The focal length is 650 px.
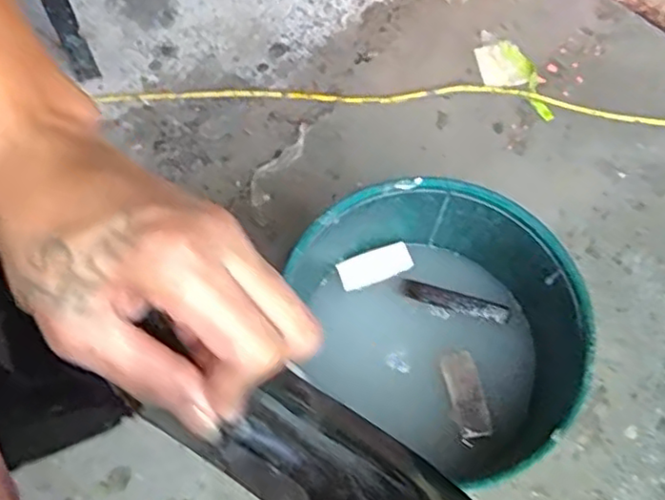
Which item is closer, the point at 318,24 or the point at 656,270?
the point at 656,270

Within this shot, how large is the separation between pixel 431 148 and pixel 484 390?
493 millimetres

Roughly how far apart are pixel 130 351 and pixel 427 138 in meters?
0.916

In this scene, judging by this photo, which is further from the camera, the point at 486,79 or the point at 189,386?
the point at 486,79

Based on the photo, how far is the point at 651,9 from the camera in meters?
1.214

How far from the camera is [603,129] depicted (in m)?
1.118

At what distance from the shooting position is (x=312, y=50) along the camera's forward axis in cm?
117.2

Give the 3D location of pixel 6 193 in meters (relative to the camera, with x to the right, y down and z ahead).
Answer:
(-0.117, -0.020, 0.232)

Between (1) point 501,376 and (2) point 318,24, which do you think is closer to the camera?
(1) point 501,376

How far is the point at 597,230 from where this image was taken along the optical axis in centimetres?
103.5

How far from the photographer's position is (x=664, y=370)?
94.2 cm

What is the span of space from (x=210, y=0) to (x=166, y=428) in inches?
41.38

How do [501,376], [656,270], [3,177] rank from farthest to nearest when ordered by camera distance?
[656,270], [501,376], [3,177]

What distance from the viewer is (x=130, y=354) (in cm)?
23.7

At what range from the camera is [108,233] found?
21.6 cm

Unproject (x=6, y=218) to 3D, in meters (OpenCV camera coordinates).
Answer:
(-0.116, -0.011, 0.230)

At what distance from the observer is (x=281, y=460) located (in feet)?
0.832

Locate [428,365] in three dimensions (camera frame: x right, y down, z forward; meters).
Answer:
(0.109, 0.131, 0.732)

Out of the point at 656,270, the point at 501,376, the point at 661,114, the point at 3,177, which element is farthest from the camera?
the point at 661,114

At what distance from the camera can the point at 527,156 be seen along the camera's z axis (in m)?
1.088

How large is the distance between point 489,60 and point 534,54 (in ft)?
0.289

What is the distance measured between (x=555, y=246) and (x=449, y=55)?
63.3 centimetres

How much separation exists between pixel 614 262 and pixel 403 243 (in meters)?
0.428
